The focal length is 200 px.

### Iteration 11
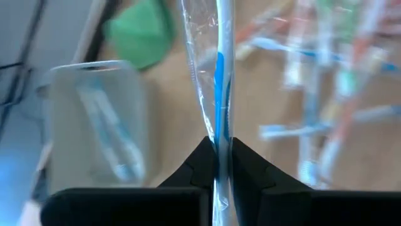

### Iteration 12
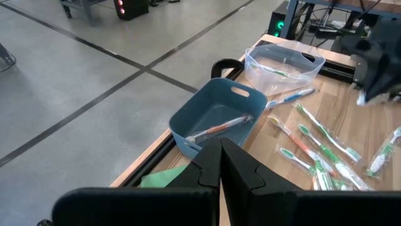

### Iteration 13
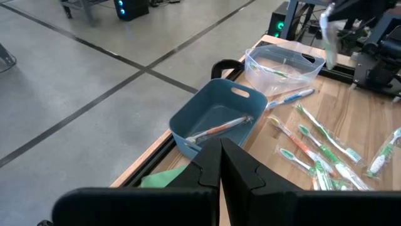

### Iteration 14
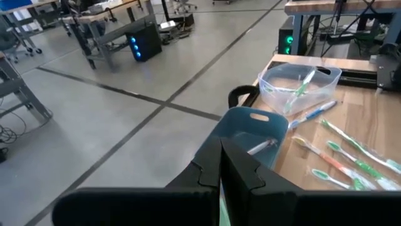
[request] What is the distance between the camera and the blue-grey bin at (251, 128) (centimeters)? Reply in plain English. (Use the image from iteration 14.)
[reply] Somewhere near 51.2 cm.
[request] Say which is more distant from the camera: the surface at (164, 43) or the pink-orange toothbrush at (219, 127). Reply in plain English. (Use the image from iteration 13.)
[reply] My answer is the surface at (164, 43).
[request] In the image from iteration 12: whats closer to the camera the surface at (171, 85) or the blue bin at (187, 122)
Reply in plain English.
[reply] It's the blue bin at (187, 122).
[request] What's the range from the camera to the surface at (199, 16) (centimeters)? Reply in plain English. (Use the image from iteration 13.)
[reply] Around 324.3 cm.
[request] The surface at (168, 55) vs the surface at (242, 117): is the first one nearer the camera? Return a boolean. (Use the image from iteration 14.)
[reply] false
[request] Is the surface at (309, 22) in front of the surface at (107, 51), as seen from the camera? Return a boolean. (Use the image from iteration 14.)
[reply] true
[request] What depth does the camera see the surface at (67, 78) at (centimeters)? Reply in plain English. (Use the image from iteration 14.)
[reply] The camera is 332.3 cm from the surface at (67, 78).
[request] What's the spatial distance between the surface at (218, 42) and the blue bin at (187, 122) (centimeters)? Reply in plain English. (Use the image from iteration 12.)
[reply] approx 239.2 cm
